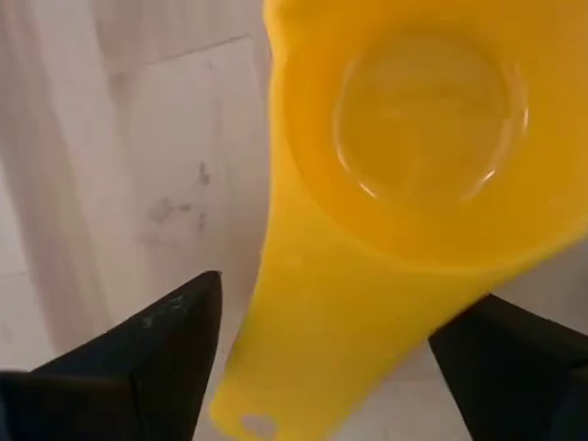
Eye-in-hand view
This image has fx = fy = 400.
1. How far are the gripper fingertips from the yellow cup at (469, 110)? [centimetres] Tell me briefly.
The Euclidean distance from the gripper fingertips to the yellow cup at (469, 110) is 5.9 cm.
